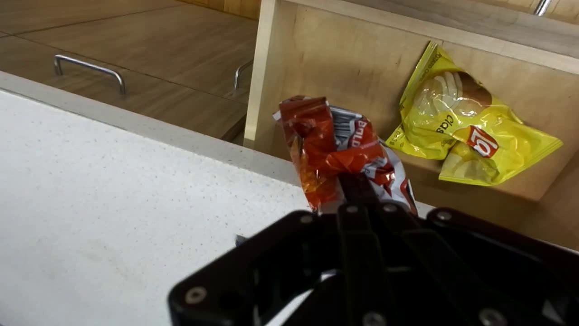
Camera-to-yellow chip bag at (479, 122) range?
35.3 centimetres.
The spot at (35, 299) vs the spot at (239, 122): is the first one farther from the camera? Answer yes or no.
Yes.
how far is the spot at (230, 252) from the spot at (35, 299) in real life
62.2 centimetres.
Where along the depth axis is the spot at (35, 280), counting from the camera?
51.2 centimetres.
